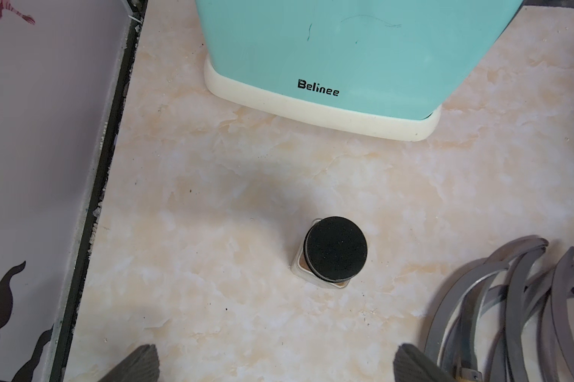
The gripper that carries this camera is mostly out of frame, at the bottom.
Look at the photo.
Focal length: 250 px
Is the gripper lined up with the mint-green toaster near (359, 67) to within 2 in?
No.
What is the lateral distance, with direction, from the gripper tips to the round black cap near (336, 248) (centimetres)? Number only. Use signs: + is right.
4.3
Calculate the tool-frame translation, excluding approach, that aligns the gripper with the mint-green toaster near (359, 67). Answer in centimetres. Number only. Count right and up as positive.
7.6, 9.7
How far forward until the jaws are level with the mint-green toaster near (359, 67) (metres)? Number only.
0.191
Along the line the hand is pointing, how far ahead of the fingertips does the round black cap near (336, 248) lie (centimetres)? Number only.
8.3
